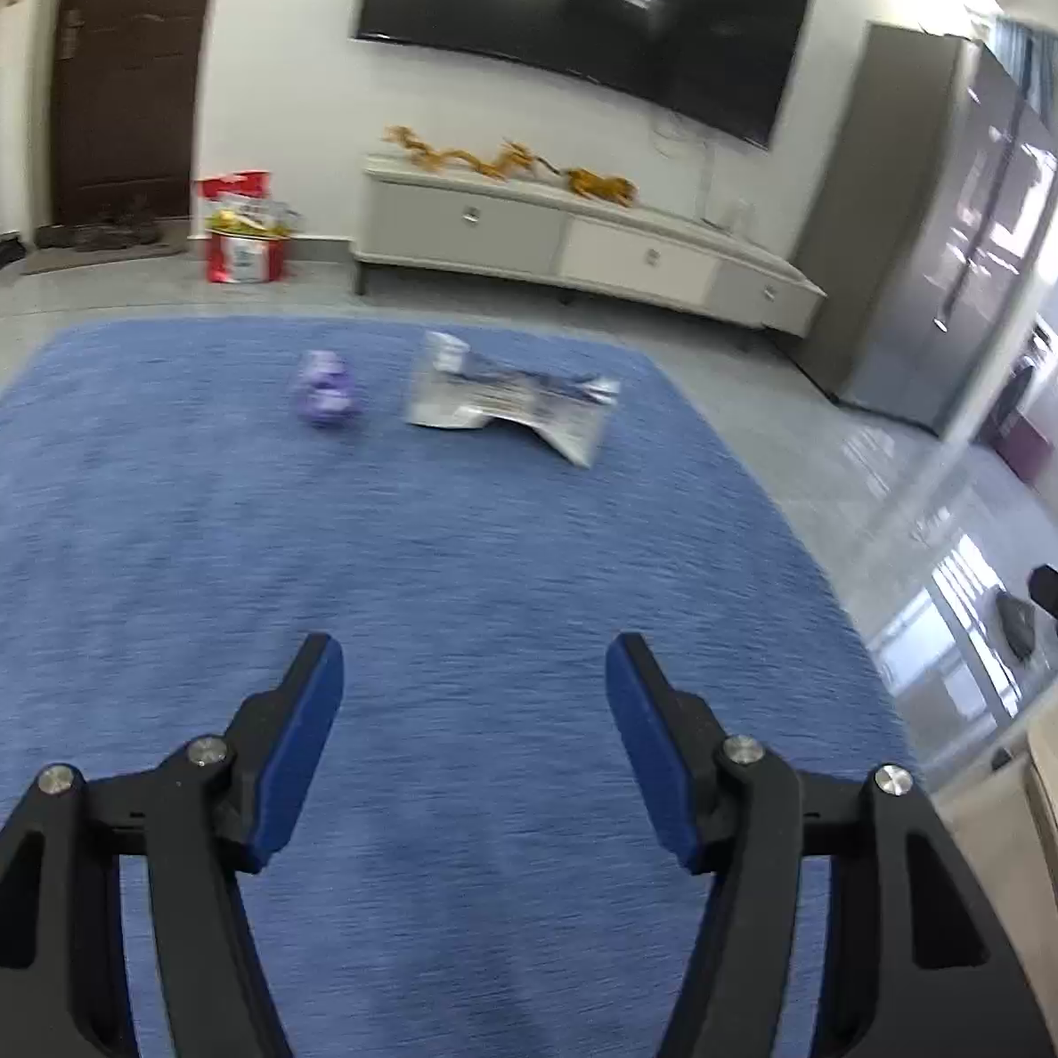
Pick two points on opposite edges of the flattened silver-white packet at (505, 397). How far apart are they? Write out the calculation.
Real span ~ 12.8 cm
Opposite edges: (412, 374), (607, 423)
Apparent span = sqrt((607 - 412)**2 + (423 - 374)**2) = 201 px
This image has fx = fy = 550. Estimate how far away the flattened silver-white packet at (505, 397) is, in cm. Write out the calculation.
Distance from the camera = focal length * real span / apparent span = 550 * 12.8 / 201 = 35.0 cm
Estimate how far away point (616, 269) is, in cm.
167.2
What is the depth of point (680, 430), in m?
0.424
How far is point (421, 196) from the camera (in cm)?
139.9
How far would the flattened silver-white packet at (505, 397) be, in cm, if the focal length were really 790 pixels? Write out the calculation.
Distance from the camera = focal length * real span / apparent span = 790 * 12.8 / 201 = 50.3 cm
